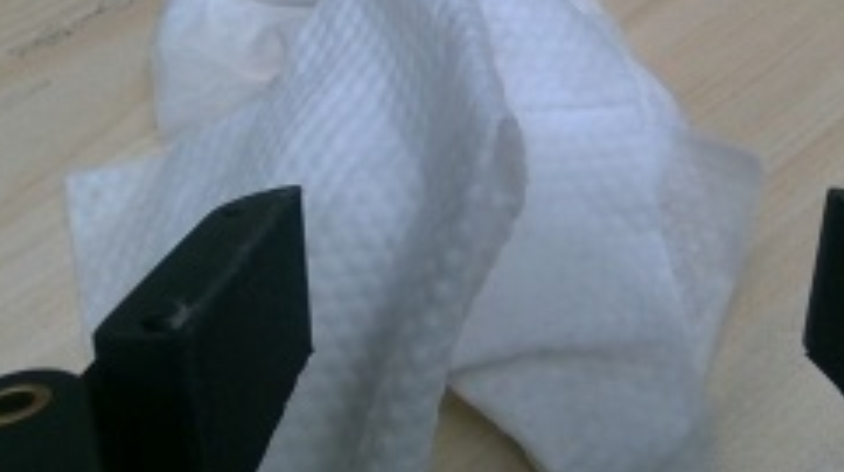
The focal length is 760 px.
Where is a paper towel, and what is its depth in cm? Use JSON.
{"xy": [453, 96], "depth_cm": 9.5}
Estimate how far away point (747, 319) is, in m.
0.14
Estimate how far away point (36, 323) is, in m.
0.14
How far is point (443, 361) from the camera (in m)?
0.08
